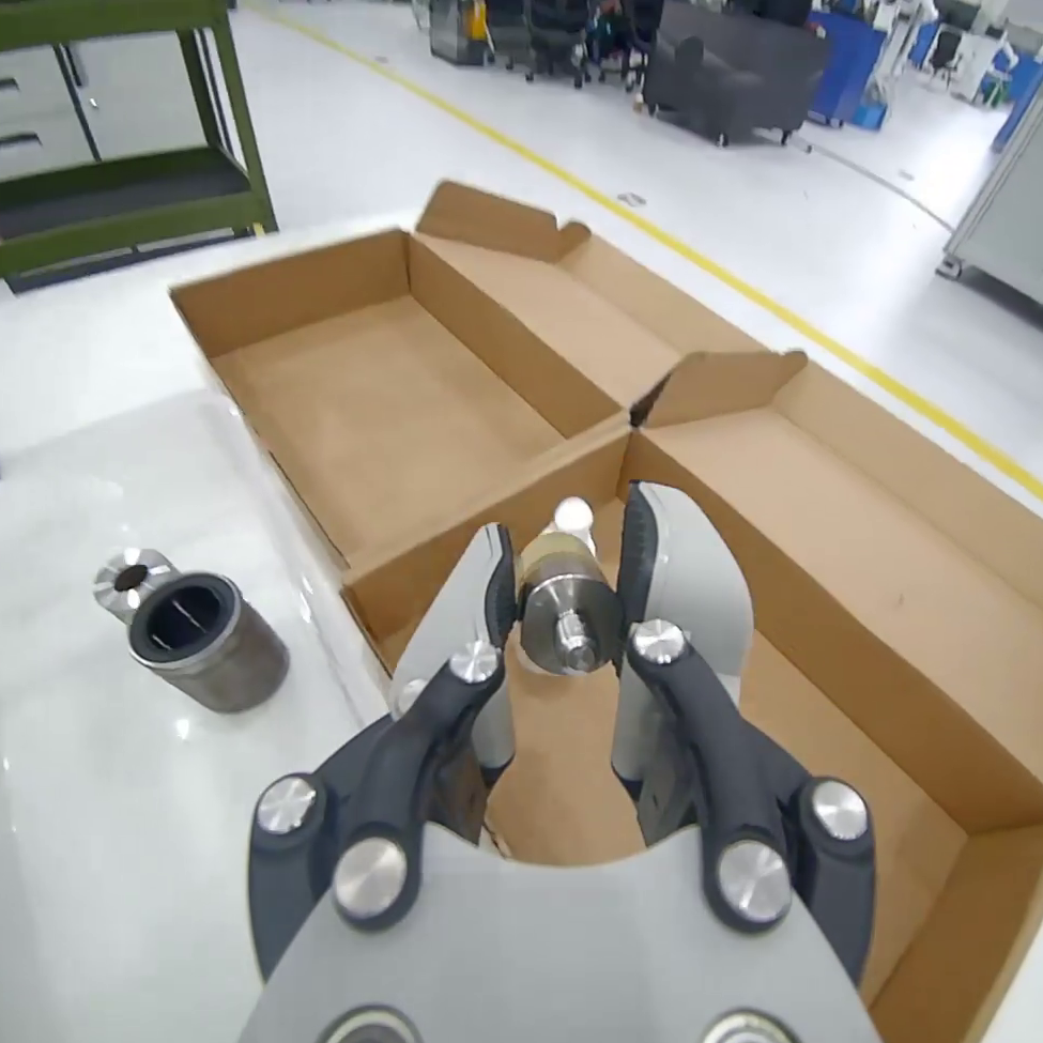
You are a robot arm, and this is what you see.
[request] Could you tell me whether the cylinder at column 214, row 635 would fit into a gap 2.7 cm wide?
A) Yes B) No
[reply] B)
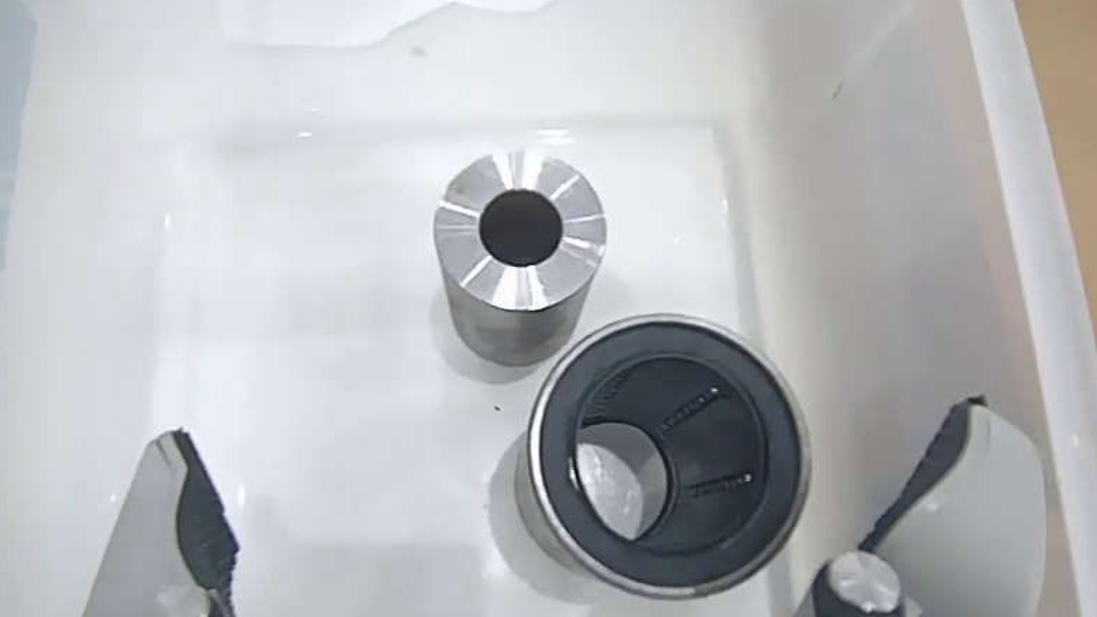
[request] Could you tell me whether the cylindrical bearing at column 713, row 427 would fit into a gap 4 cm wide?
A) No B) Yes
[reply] A)
